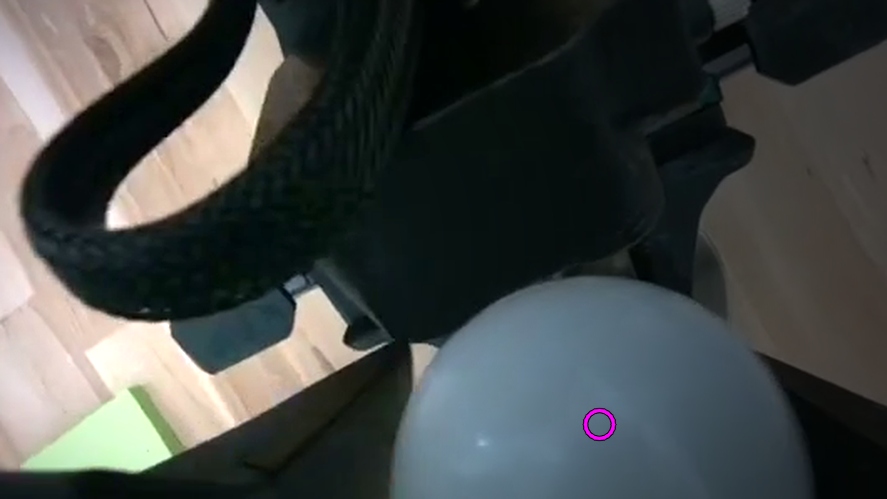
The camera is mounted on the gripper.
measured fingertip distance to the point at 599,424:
1.5 inches
